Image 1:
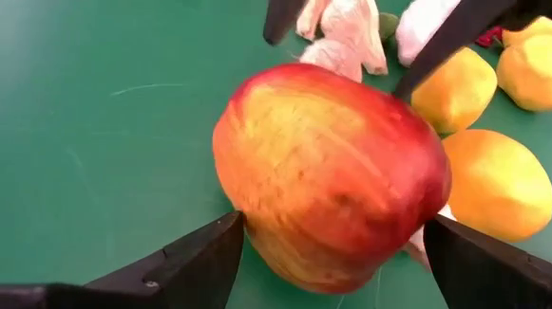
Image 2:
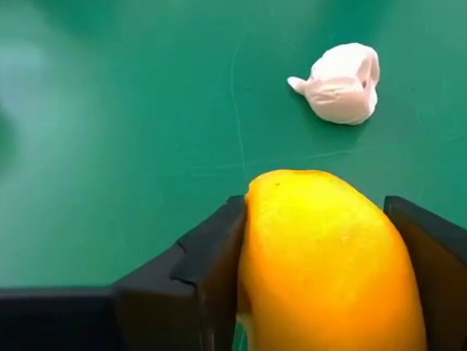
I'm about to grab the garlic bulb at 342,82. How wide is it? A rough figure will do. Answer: 0.04 meters
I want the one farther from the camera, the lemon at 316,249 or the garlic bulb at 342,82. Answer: the garlic bulb
